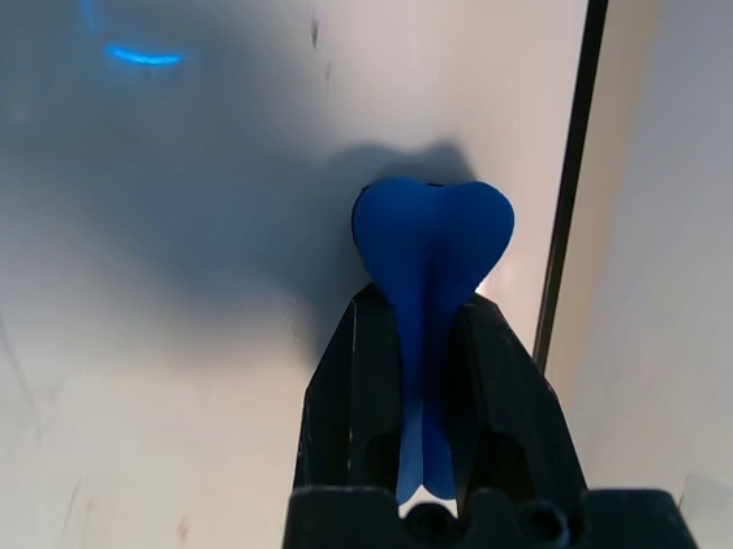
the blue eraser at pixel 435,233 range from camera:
11 cm
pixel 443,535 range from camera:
6 cm
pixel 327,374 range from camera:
9 cm
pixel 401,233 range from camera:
11 cm
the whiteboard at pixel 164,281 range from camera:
11 cm
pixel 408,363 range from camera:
11 cm
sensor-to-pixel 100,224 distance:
10 cm
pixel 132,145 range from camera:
10 cm
